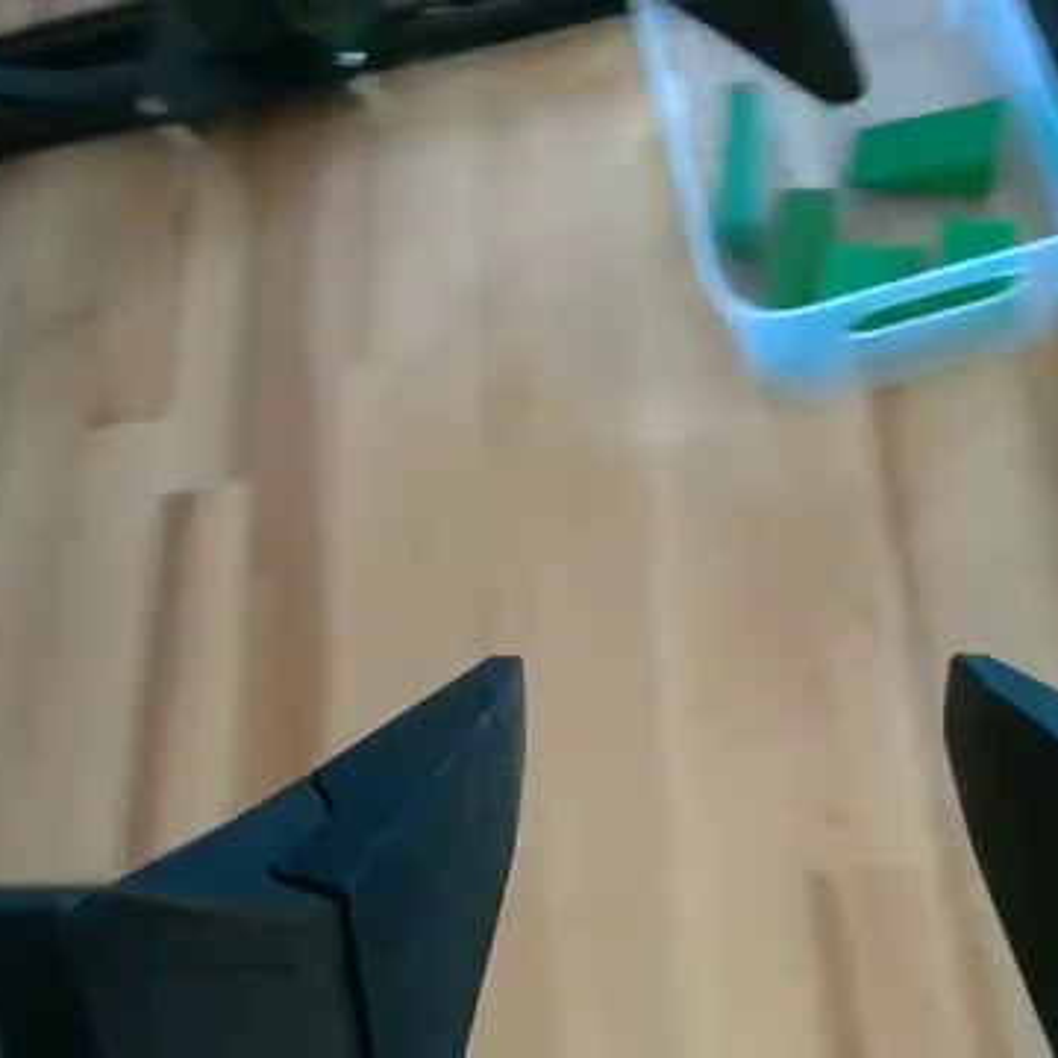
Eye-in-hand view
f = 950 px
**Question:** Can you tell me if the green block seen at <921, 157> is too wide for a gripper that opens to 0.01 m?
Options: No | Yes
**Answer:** Yes

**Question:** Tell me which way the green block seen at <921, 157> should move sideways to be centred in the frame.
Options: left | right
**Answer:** left

